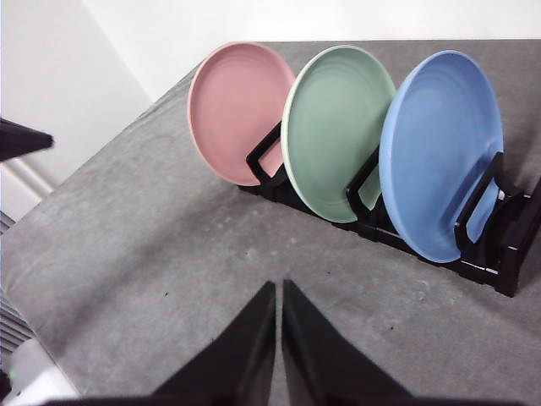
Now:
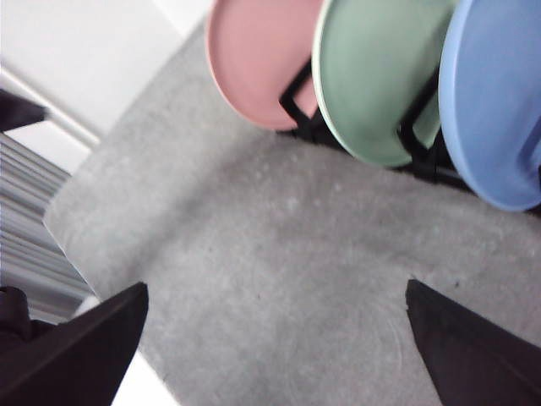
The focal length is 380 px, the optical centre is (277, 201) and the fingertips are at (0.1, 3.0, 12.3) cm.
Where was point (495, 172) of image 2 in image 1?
[423, 229]
